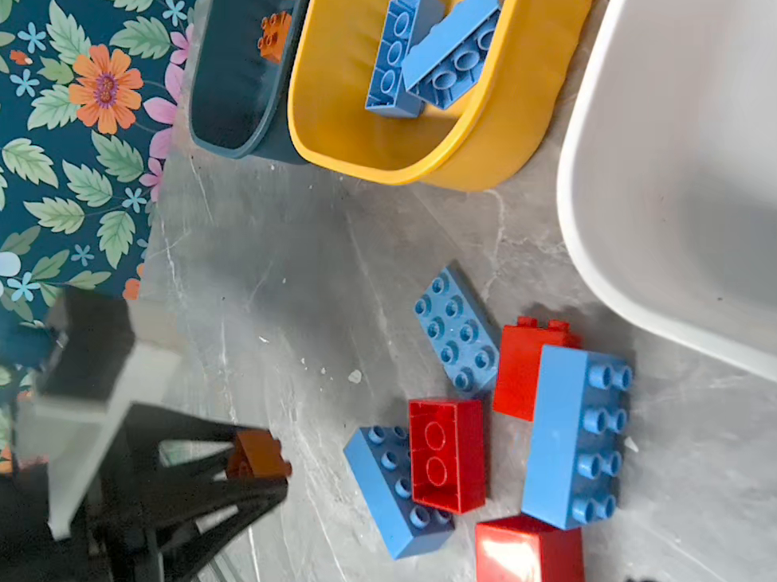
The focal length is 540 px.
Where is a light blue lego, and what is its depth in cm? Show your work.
Position in the image: (585, 380)
Edge pixels: (532, 434), (616, 445)
Size in the image = sqrt((616 - 532)^2 + (445 - 434)^2) = 85 px
True size ≈ 3.3 cm
Distance = focal length * true size / size in the image = 540 * 3.3 / 85 = 21.0 cm
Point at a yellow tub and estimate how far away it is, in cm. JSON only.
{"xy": [463, 148], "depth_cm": 23.1}
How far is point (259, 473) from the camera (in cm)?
27.1
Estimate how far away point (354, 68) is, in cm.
34.3
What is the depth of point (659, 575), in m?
0.20
